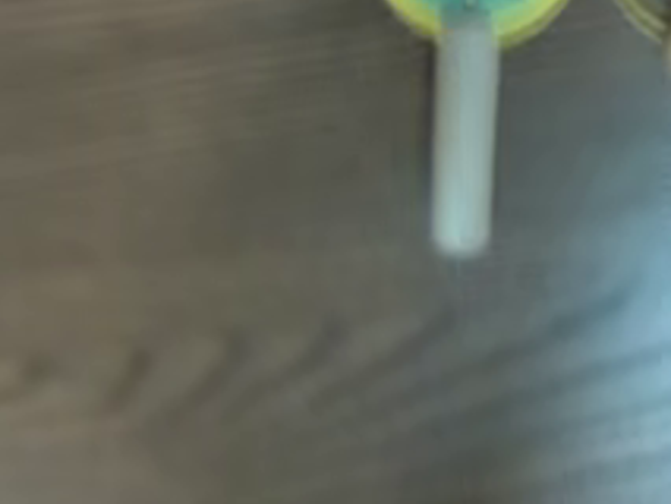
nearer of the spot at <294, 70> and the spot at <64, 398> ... spot at <294, 70>
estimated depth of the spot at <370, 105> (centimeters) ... 26
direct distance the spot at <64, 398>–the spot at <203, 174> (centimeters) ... 10
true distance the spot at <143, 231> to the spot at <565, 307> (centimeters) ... 12
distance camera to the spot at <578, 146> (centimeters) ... 25
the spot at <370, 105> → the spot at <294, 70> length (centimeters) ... 2
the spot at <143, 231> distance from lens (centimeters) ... 29
